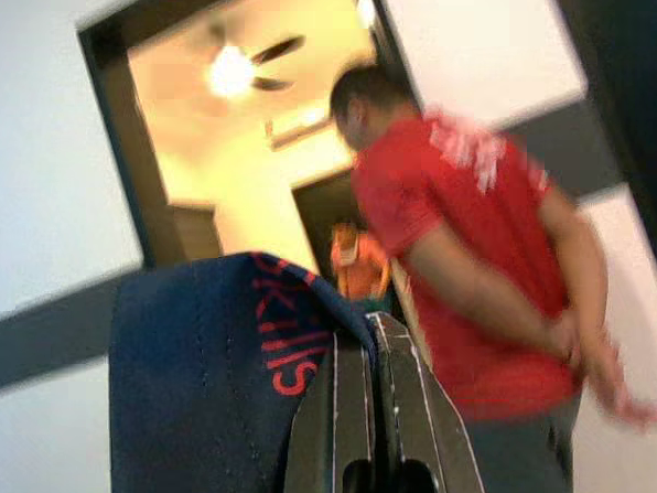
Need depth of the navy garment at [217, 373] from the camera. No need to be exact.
4in.
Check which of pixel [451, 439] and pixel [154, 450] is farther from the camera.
Pixel [154, 450].
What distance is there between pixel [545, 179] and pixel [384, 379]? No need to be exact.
37in.
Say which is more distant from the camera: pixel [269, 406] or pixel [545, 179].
Pixel [545, 179].
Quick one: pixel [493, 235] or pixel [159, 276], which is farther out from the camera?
Pixel [493, 235].
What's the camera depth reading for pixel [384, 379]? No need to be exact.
3in.
